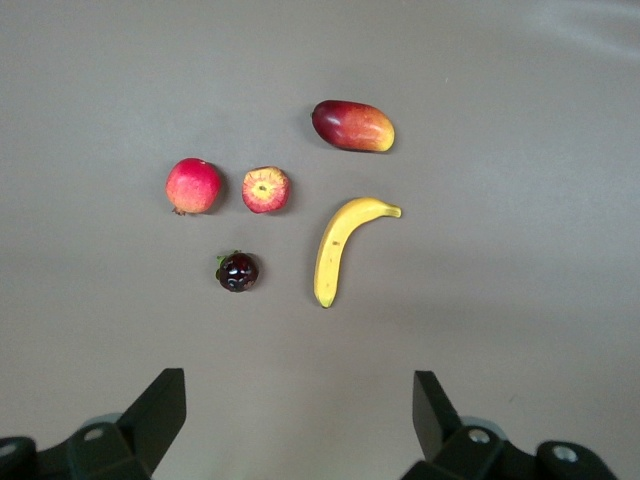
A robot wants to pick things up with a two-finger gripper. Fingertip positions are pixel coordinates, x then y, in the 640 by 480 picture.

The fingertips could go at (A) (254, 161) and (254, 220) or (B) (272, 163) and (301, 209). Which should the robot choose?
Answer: A

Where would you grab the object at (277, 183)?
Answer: [[267, 162], [267, 219]]

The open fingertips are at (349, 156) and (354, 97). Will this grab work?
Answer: Yes

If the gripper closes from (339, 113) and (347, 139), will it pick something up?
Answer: No

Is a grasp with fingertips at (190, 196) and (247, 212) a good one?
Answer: No

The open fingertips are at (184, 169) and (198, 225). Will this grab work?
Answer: No

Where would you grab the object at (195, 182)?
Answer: [[195, 154], [195, 216]]

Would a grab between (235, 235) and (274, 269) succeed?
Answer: No

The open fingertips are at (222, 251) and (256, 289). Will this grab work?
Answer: Yes

